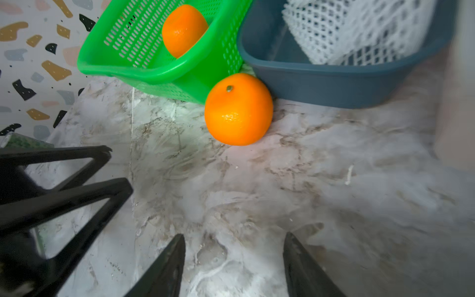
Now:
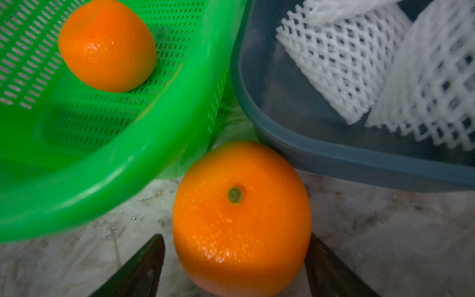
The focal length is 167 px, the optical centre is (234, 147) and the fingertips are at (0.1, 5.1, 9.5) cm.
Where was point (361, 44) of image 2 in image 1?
[329, 16]
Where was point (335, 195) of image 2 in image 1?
[300, 115]
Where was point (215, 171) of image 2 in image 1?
[224, 84]
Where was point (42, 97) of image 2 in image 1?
[150, 63]
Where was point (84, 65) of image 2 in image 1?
[172, 42]
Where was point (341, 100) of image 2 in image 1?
[313, 54]
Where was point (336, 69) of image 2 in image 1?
[311, 34]
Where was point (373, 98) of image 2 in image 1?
[333, 51]
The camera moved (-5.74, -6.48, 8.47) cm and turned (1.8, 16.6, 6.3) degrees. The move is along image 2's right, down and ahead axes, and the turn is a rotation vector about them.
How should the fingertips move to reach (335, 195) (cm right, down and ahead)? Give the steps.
Match in image 1: (300, 115)
Lens distortion: small
Corrected for the turn = (300, 115) rotated by (-1.8, -16.6, -6.3) degrees = (245, 118)
Shift in x = 245 - 335 = -90 px
Pixels from centre = 245 - 234 = 11 px
Depth = (focal length · move right - pixels from centre · move ahead) / shift = (167 · (-5.74) - 11 · 8.47) / (-90) = (-958.58 - 93.17) / (-90) = -1051.75 / (-90) = 11.7 cm
Right of the camera ≈ 7.1 cm
Down from the camera ≈ 3.2 cm
Offset = (right, down, depth) - fingertips = (7.1, 3.2, 11.7) - (0.1, 5.1, 9.5) = (7.0, -1.9, 2.2) cm
Would closing now pinch that exact spot? no
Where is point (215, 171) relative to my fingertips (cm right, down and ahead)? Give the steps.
Match in image 1: (224, 84)
Lens distortion: small, but non-square pixels can throw off triangulation
Depth ≈ 8.3 cm
Right of the camera = (x - centre x) · depth / focal length = (215 - 234) · 8.3 / 167 = -0.9 cm
Down from the camera = (y - centre y) · depth / focal length = (171 - 147) · 8.3 / 167 = 1.2 cm
Offset = (right, down, depth) - fingertips = (-0.9, 1.2, 8.3) - (0.1, 5.1, 9.5) = (-1.0, -3.9, -1.2) cm
Would closing now pinch that exact spot? no
